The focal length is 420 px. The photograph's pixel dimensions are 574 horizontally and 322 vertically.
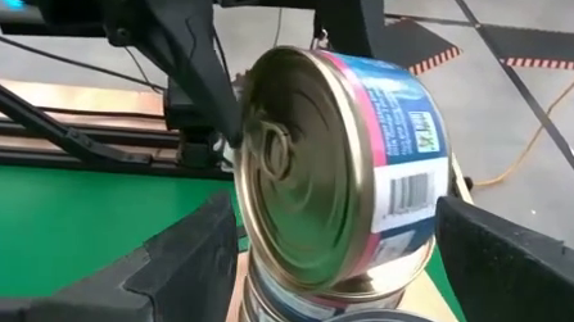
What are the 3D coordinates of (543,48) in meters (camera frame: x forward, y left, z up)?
(2.619, -1.696, 0.745)

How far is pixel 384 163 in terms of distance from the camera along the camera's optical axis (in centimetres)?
11.6

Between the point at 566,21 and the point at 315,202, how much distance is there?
364.0cm

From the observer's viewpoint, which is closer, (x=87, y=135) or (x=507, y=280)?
(x=507, y=280)

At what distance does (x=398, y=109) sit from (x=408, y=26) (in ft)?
8.994

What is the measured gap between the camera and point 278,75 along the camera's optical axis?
14.4cm

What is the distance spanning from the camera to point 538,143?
1.982 m

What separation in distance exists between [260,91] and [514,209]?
1806 millimetres

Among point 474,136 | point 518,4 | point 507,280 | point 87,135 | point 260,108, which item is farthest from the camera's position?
point 518,4

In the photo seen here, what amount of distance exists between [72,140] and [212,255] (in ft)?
1.727

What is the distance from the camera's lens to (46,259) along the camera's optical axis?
489 millimetres

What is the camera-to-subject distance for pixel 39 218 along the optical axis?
52.3cm

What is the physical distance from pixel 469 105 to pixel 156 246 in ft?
7.455

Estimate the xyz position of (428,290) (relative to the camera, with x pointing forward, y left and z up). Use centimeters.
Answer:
(35.1, -12.0, -10.9)

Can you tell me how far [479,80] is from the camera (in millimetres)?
2284

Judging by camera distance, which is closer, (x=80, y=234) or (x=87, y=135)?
(x=80, y=234)

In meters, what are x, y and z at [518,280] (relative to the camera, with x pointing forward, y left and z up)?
(0.071, -0.040, -0.021)

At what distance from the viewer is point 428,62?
235.0 centimetres

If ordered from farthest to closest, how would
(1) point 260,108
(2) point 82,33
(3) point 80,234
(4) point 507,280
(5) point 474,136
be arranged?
1. (5) point 474,136
2. (3) point 80,234
3. (2) point 82,33
4. (1) point 260,108
5. (4) point 507,280

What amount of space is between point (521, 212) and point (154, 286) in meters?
1.901

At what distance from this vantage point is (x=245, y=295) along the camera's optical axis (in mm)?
239

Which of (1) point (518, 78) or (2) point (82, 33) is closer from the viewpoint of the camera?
(2) point (82, 33)

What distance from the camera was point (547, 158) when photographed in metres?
1.909
